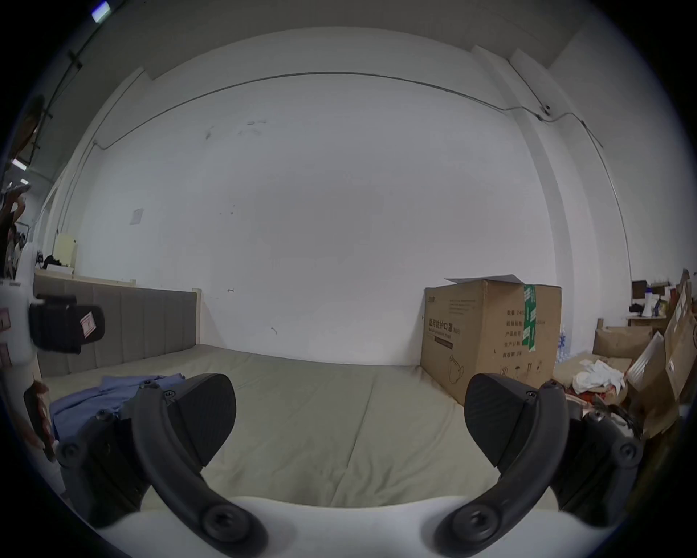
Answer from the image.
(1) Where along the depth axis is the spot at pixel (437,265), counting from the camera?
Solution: 1.25 meters
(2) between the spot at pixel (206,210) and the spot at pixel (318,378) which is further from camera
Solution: the spot at pixel (206,210)
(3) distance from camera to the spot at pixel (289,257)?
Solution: 1.25 meters
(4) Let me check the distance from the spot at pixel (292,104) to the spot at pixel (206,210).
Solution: 1.22 meters
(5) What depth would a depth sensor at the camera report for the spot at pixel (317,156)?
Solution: 1.33 meters
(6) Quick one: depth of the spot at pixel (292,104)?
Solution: 1.40 meters
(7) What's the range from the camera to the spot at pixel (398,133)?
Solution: 1.36 meters
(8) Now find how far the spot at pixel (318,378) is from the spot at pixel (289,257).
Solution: 0.73 meters
